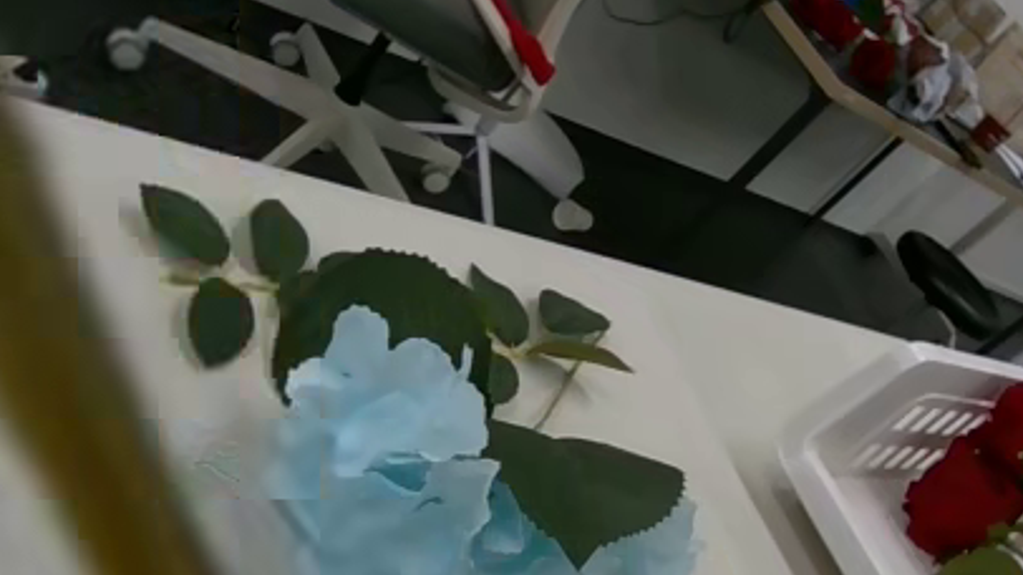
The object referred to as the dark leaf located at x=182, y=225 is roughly 0.047m long.
